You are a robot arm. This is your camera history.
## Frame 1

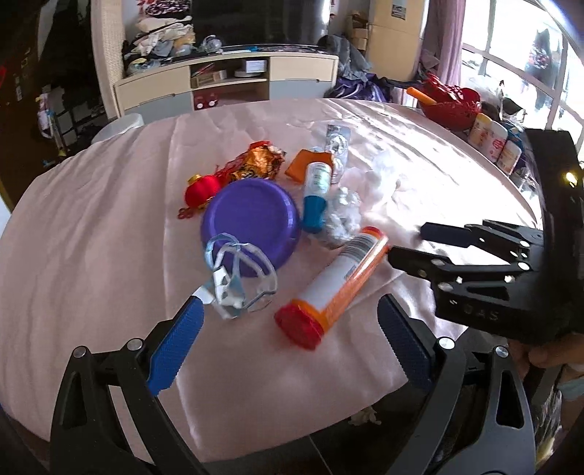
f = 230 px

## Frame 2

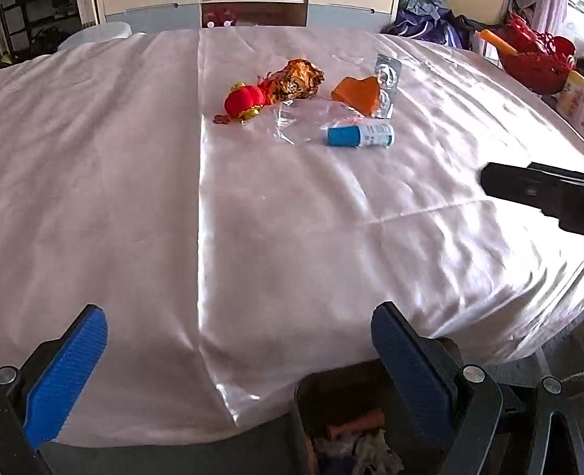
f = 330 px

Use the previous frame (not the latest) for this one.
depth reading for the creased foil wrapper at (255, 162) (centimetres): 19.3
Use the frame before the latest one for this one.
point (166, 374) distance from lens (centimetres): 6.3
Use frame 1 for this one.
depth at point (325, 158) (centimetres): 19.8
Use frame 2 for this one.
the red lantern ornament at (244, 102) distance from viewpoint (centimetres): 25.2
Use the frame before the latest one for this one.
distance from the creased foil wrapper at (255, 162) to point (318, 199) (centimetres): 7.3
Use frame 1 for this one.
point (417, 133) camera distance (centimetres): 38.1
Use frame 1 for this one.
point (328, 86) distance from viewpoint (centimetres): 132.9
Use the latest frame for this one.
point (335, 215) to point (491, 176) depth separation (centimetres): 6.0
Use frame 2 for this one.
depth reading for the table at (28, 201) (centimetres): 18.2
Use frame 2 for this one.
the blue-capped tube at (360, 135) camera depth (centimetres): 25.6
